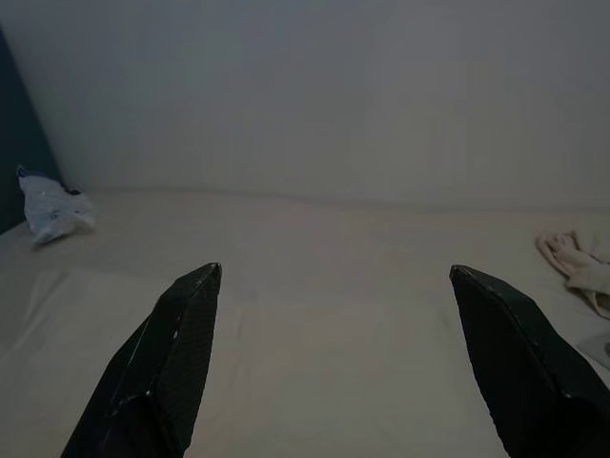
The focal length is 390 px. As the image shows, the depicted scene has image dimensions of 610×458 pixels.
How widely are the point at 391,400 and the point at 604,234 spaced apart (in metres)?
0.794

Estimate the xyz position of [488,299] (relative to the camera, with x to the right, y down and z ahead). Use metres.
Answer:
(0.043, 0.018, 0.090)

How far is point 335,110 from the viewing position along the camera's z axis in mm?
938

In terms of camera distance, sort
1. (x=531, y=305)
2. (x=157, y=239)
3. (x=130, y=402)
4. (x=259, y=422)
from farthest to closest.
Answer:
(x=157, y=239) → (x=259, y=422) → (x=531, y=305) → (x=130, y=402)

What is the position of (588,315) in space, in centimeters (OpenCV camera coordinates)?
(53.4, 17.3, 72.4)

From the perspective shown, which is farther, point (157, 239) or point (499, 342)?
point (157, 239)

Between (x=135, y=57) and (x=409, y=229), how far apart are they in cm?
76.2

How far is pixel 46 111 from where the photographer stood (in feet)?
3.288

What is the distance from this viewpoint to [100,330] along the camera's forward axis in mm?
516

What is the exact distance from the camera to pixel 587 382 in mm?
66

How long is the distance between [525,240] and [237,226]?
2.227 feet

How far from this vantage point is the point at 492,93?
89.4 cm

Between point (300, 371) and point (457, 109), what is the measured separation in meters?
0.734

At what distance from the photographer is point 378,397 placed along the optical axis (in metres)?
0.445

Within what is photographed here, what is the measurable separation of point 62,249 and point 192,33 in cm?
55.7

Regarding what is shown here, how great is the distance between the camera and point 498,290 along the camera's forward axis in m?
0.091

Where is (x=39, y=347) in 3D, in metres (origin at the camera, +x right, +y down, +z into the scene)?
(-0.329, 0.156, 0.484)

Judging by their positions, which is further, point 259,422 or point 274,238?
point 274,238

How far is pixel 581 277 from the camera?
2.543ft

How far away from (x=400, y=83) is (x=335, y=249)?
413mm

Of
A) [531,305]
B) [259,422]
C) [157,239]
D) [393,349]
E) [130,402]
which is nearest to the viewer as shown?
[130,402]

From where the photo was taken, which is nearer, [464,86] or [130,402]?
[130,402]

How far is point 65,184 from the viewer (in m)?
1.087
